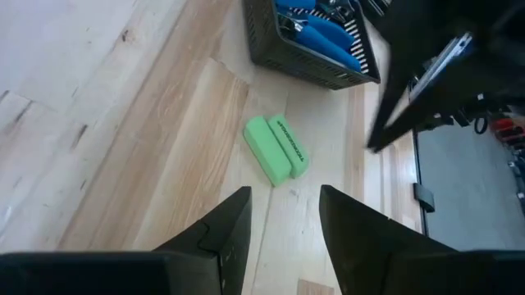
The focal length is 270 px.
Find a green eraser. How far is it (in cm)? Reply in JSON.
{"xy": [259, 138], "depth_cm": 22.1}
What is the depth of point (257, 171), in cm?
22.1
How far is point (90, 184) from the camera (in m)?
0.146
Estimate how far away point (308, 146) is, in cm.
27.2
